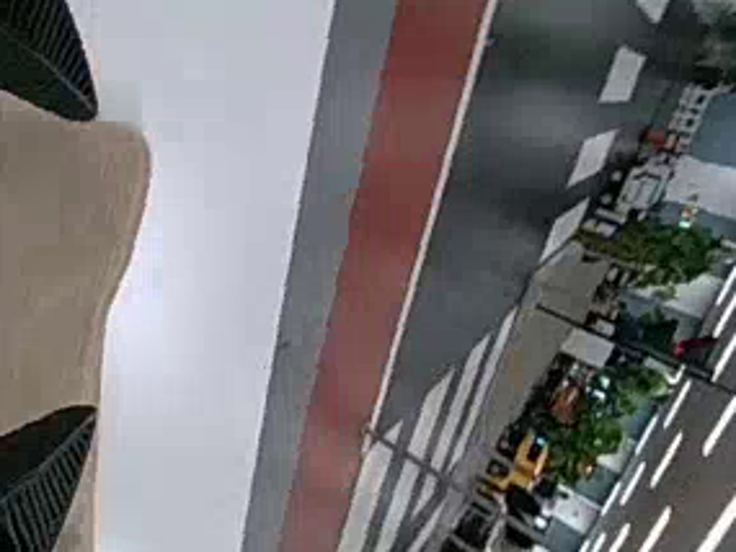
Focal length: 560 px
### Can you tell if the surface at (306, 295) is more than 500 cm away from the camera?
Options: No | Yes
No

### distance camera the surface at (275, 323)
Options: 214 cm | 53 cm | 106 cm | 26 cm
53 cm

### How much distance separates the camera from the surface at (600, 24)?
Options: 1281 cm | 777 cm | 471 cm
471 cm

### What's the distance from my viewpoint to the surface at (546, 285)?
Options: 1401 cm | 2689 cm | 730 cm | 5161 cm
730 cm

